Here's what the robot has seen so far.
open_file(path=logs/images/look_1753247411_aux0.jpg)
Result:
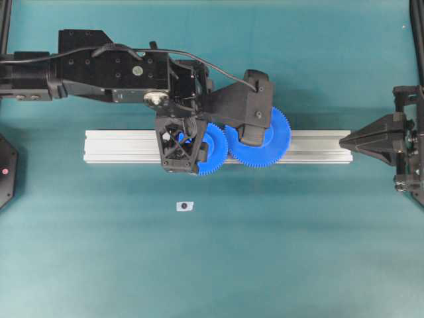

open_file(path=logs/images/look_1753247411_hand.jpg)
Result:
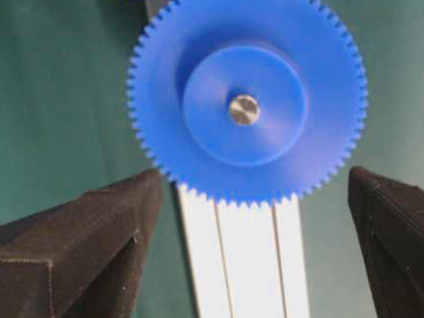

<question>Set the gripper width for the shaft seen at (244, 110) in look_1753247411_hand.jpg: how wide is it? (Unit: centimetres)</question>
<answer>Something like 1.0 centimetres.</answer>
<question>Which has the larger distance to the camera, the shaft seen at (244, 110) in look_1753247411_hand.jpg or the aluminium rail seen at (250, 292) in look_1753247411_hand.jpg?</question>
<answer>It's the aluminium rail.</answer>
